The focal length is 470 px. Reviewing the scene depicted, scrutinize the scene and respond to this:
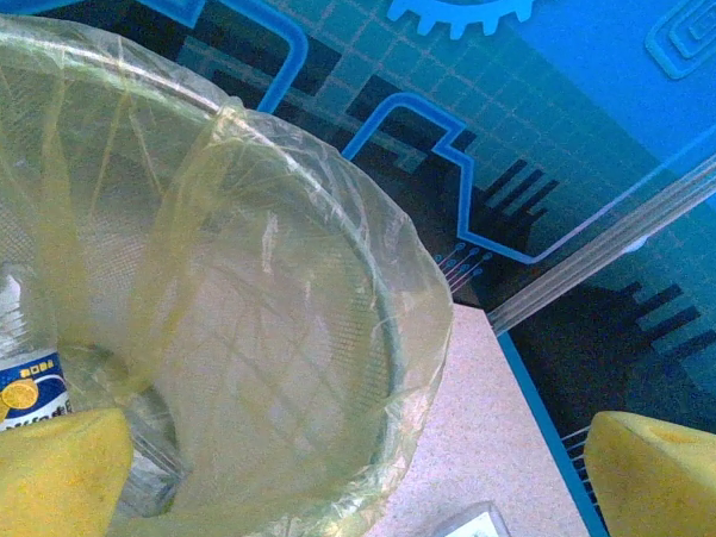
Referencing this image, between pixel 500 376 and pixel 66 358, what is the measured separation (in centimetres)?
68.7

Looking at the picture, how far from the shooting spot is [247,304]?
12.68 inches

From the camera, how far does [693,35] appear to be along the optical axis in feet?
1.76

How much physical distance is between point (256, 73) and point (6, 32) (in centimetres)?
25.4

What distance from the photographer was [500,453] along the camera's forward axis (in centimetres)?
70.4

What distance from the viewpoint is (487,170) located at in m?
0.63

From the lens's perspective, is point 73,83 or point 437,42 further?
point 437,42

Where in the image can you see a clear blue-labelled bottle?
(11, 383)

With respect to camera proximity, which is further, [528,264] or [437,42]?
[528,264]

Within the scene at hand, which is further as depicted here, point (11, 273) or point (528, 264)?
point (528, 264)

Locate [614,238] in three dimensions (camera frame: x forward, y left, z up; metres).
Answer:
(0.819, -0.451, 0.053)

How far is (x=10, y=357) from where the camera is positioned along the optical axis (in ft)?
0.88

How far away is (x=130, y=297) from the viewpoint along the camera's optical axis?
355 millimetres

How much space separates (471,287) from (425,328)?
66.6cm

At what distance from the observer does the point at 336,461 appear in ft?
0.66

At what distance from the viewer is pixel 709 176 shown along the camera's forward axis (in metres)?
0.72

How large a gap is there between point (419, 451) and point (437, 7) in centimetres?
51.4

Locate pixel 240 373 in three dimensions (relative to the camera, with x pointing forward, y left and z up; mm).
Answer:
(328, 84, -74)
